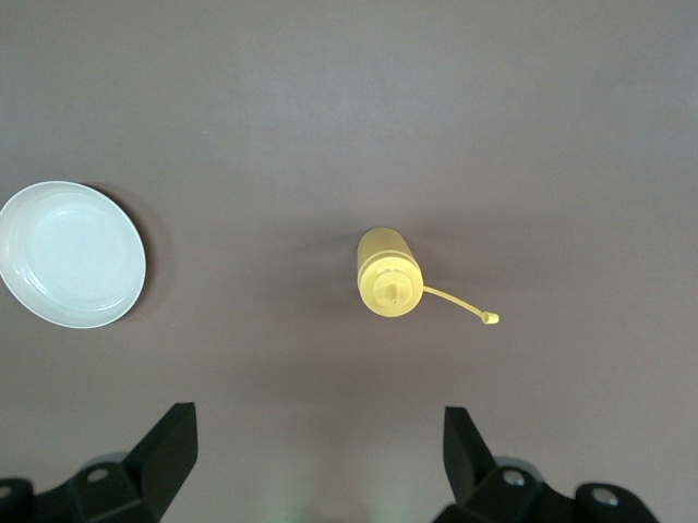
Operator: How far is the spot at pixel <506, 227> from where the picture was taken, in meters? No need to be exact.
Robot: 0.55 m
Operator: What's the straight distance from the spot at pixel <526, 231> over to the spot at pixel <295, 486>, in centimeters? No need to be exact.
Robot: 52 cm
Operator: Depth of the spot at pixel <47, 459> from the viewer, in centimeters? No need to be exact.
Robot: 65 cm
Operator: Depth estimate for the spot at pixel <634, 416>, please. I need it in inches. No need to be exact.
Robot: 24 in
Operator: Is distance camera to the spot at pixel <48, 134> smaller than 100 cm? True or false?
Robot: True
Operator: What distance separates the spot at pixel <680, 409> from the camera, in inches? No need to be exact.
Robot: 24 in
